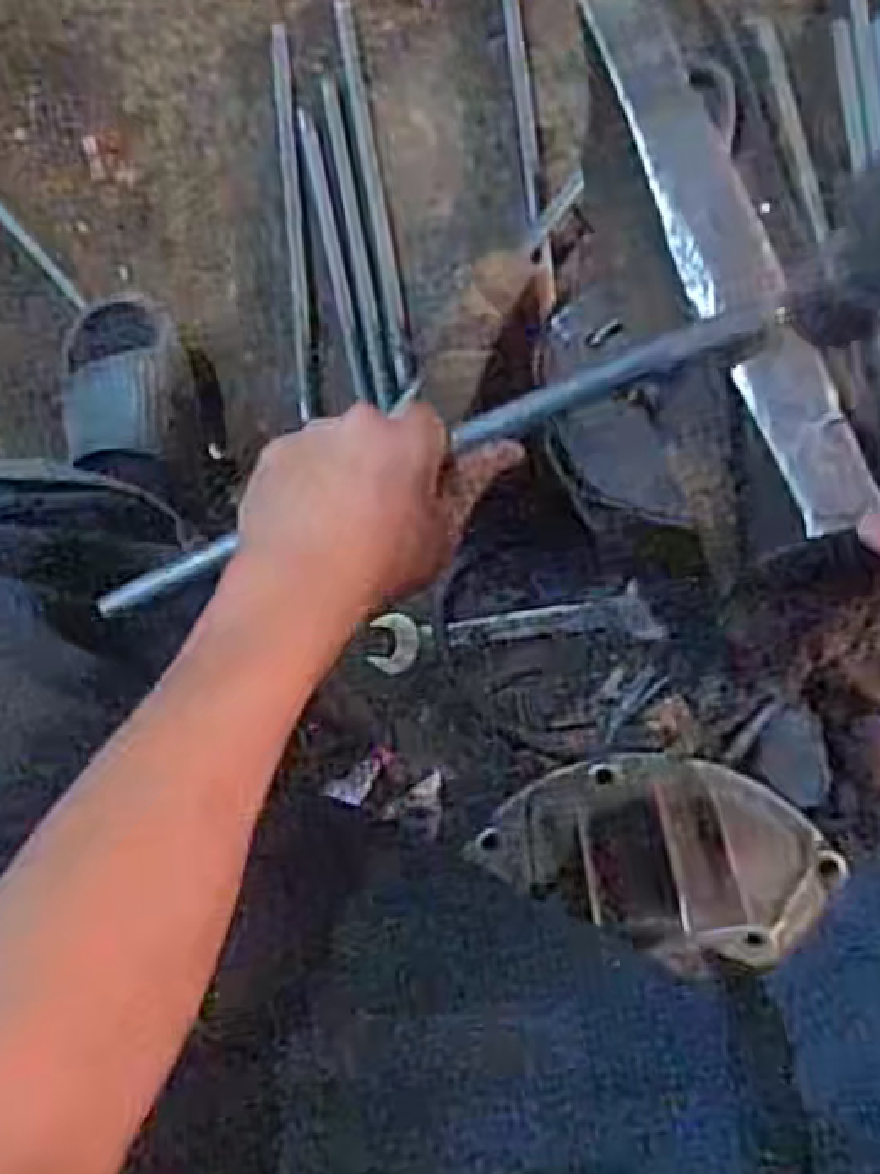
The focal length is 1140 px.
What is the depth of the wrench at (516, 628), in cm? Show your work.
Edges: (364, 656), (659, 620)
Real size across the view ~ 22.9 cm
Size in the image = sqrt((659 - 364)**2 + (656 - 620)**2) = 297 px
Depth = focal length * real size / size in the image = 1140 * 22.9 / 297 = 87.9 cm
